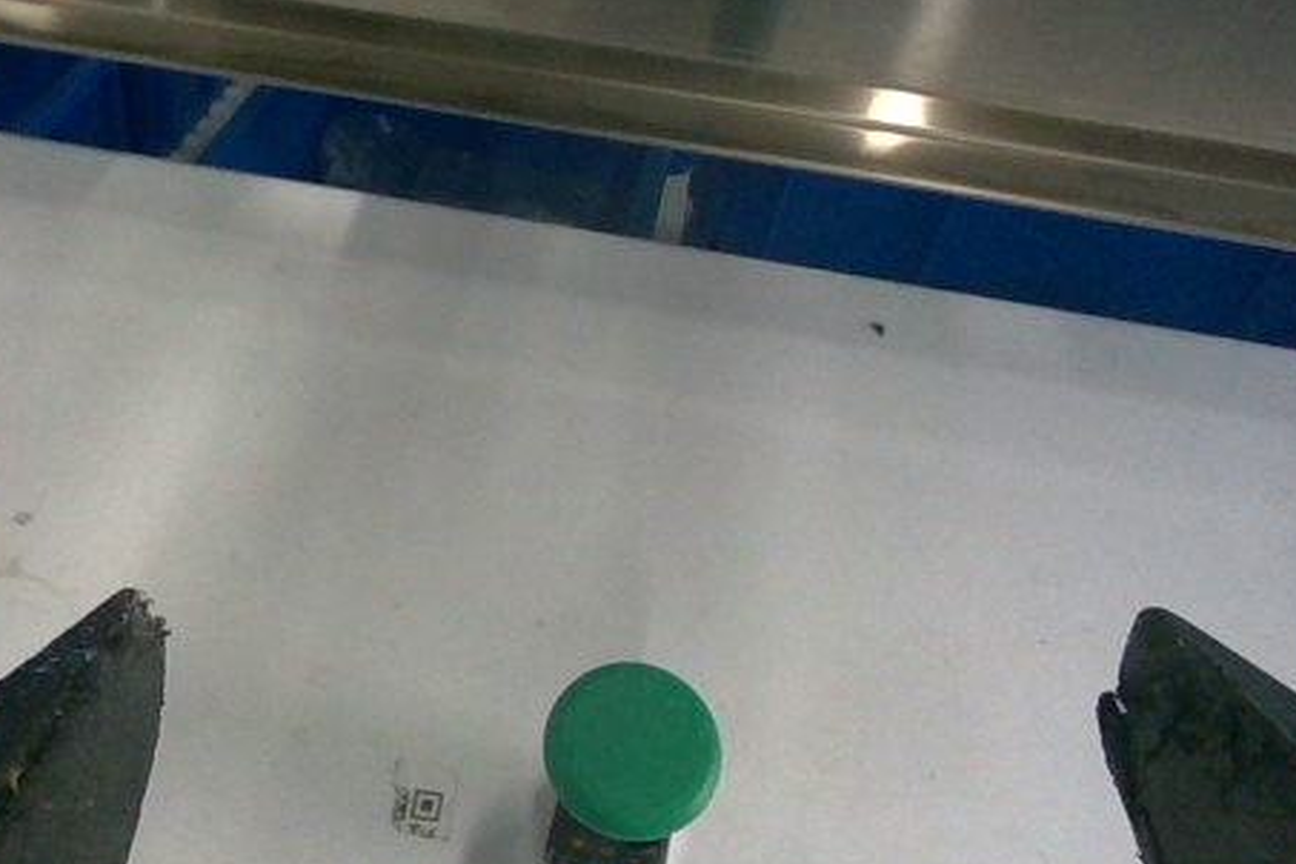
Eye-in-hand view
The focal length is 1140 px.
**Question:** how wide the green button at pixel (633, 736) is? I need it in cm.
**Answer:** 3.7 centimeters

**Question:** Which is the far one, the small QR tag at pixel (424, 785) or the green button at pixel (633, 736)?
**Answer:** the small QR tag

